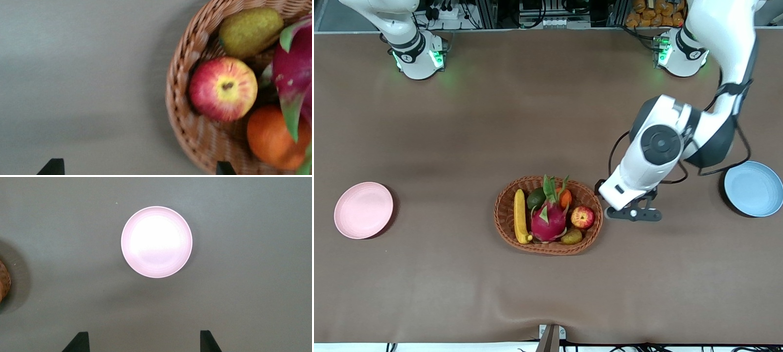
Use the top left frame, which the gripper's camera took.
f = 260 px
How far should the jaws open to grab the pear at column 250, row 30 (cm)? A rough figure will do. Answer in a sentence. For the pear at column 250, row 30, the width is 7 centimetres.
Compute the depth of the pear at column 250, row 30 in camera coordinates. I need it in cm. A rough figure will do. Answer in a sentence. The camera is separated from the pear at column 250, row 30 by 26 centimetres.
